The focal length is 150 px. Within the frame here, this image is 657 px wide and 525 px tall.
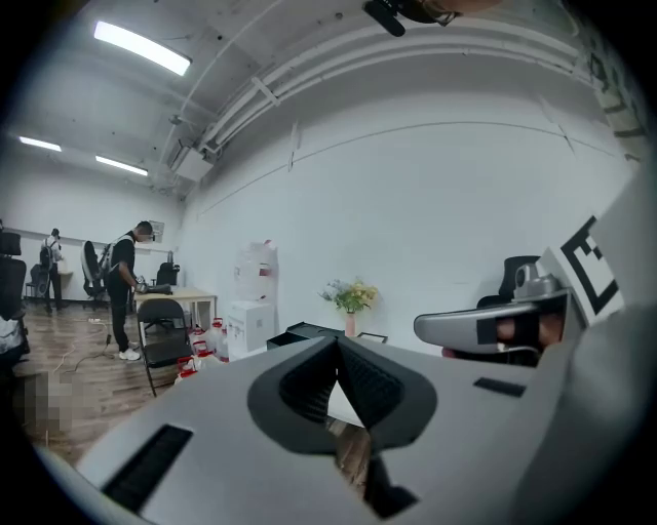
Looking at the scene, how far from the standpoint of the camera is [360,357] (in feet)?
0.258

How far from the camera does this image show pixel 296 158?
4.268 feet

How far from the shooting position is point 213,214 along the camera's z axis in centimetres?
211.5

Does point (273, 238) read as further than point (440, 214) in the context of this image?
Yes

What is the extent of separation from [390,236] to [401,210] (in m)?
0.168

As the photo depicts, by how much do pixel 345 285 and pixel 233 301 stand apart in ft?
2.913

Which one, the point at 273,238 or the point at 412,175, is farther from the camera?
the point at 273,238

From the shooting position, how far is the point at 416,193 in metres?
0.799

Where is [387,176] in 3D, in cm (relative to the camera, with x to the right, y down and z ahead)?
(35.9, -53.9, 88.6)

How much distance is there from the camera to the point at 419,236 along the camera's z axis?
78.0cm

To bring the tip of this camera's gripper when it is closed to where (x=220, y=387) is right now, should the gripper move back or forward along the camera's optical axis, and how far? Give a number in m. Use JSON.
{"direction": "back", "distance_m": 0.067}

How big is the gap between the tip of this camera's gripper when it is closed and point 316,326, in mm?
708

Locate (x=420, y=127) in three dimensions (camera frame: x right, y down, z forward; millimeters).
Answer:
(620, -933, 788)

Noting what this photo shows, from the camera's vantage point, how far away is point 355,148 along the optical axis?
101.3 centimetres

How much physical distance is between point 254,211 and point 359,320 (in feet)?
4.851

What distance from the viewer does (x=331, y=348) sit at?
9.8cm

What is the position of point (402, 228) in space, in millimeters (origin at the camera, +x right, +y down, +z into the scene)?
(407, -188, 826)

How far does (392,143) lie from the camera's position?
0.880 meters

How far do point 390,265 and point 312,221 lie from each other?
2.088 feet

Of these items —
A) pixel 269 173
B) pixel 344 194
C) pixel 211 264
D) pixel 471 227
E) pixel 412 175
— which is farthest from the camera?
pixel 211 264

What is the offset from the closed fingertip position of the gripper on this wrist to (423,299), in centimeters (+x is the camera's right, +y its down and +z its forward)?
(48.2, 15.4, 63.1)

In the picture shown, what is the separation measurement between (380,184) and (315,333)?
94.3cm

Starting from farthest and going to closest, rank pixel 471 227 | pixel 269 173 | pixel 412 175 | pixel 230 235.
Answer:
pixel 230 235, pixel 269 173, pixel 412 175, pixel 471 227

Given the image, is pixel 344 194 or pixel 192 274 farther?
pixel 192 274

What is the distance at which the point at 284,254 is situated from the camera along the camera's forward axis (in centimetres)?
122.9

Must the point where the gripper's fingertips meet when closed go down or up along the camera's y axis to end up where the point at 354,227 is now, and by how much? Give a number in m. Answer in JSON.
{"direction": "up", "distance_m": 0.270}

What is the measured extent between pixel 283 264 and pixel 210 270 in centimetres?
156.0
